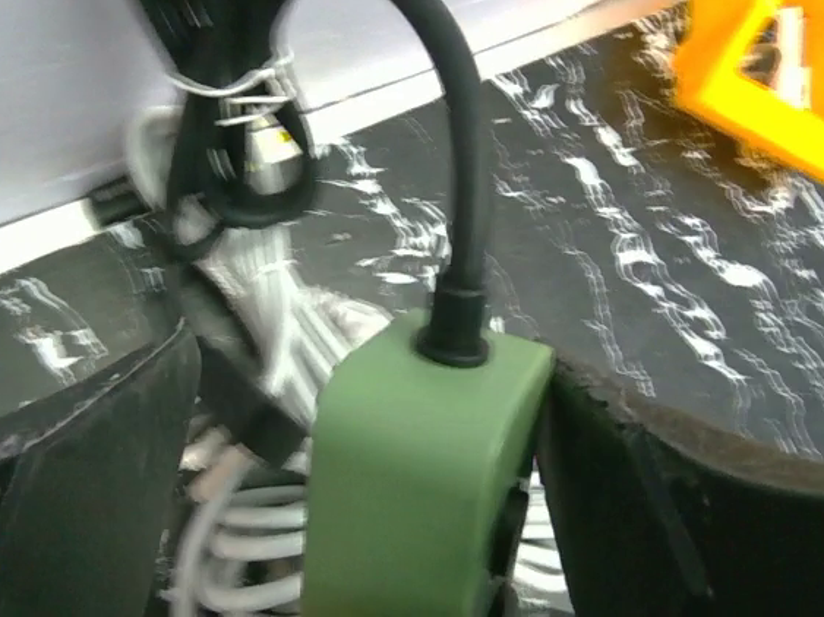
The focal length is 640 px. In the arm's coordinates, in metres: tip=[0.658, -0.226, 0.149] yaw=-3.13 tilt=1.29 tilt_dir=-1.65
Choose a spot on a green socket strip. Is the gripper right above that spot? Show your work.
Green socket strip: pixel (425, 426)
Going straight down, the gripper lands at: (354, 347)
Gap right in the picture ~ -0.004 m
Gap up in the picture ~ -0.025 m
Picture right, in the arm's axes = (cos(yaw), sin(yaw)) = (cos(-3.13), sin(-3.13)) = (-1.000, -0.012)
Picture up, in the arm's axes = (-sin(yaw), cos(yaw)) = (0.012, -1.000)
Move = gap right * picture right + gap up * picture up = -0.004 * (-1.000, -0.012) + (-0.025) * (0.012, -1.000) = (0.004, 0.025) m
New position = tip + move = (0.658, -0.226) + (0.004, 0.025) = (0.662, -0.201) m
Distance to move = sqrt(0.004**2 + 0.025**2) = 0.025 m
Lined up (within 0.02 m)? 0.025 >= 0.02, so no
